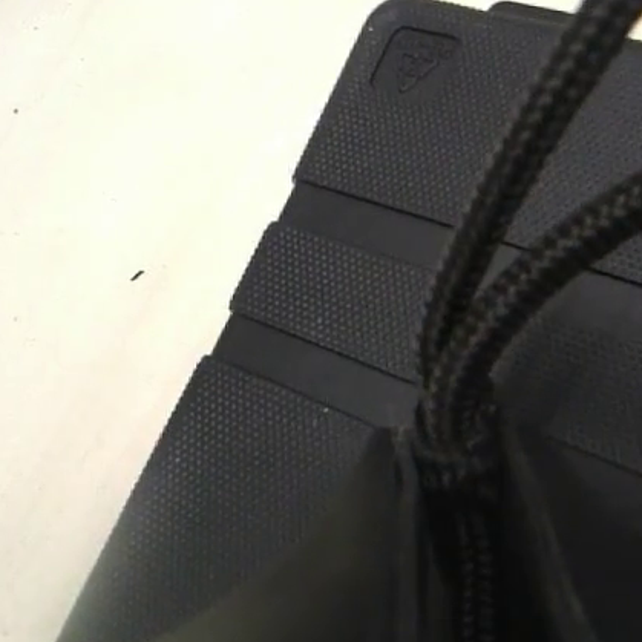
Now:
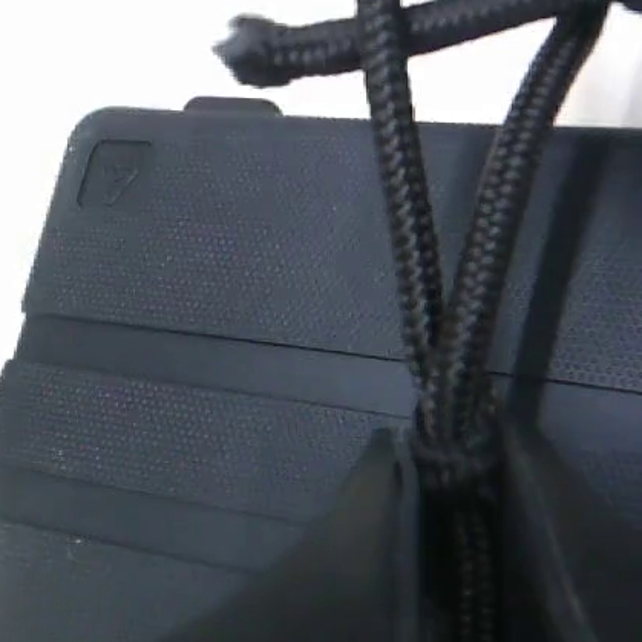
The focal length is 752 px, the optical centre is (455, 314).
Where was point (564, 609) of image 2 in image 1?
on the gripper
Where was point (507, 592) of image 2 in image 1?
on the gripper
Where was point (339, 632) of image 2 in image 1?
on the gripper
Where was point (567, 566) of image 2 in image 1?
on the gripper
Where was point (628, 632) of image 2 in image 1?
on the gripper
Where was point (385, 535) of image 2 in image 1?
on the gripper
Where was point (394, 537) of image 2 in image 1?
on the gripper
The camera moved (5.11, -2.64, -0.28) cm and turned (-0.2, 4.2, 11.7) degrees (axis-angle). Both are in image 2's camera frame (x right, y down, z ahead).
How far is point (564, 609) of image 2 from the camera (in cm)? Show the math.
In image 1: it moves with the camera, so can't triangulate
Depth by eye ≈ 6.7 cm
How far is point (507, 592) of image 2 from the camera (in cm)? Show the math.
In image 1: it moves with the camera, so can't triangulate
Depth by eye ≈ 11.1 cm
